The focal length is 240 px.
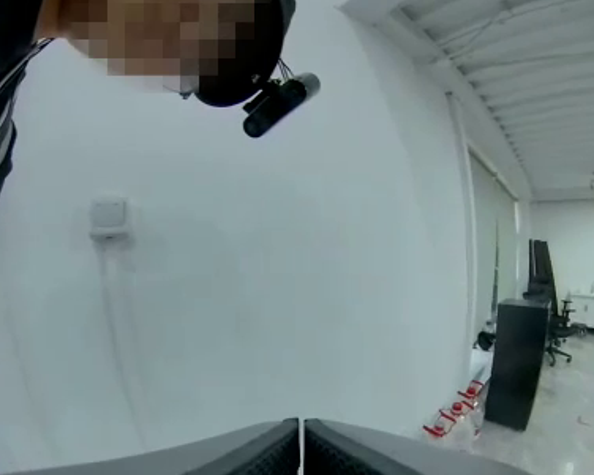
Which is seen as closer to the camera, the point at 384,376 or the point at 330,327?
the point at 330,327

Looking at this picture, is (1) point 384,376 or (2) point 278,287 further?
(1) point 384,376

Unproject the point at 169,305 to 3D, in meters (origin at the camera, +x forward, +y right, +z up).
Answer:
(0.504, -0.299, -0.146)

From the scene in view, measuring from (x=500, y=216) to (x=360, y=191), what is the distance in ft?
10.88

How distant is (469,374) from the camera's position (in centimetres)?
156.7

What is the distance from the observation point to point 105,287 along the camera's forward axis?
1.429ft

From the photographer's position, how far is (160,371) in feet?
1.50

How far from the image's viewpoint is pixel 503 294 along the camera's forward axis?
290.2 centimetres

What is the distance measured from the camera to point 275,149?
72.5 cm

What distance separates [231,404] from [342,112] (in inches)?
41.79

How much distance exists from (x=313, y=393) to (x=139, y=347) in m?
0.55

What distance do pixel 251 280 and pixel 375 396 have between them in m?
0.75

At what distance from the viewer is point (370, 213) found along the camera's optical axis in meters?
0.92

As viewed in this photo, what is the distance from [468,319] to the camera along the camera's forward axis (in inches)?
57.60

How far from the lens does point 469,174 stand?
63.33 inches

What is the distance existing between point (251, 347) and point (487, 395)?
7.143ft

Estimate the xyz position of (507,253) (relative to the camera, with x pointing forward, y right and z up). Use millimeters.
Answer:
(3097, 3334, -49)

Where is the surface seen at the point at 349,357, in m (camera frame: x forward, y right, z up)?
(0.777, 0.196, -0.429)

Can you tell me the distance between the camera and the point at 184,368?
48.7 cm

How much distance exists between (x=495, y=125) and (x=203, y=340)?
3.30 metres

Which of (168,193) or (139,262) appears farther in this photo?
(168,193)

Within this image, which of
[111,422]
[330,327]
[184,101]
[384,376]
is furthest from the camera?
[384,376]

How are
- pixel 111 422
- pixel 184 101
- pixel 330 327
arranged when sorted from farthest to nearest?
1. pixel 330 327
2. pixel 184 101
3. pixel 111 422
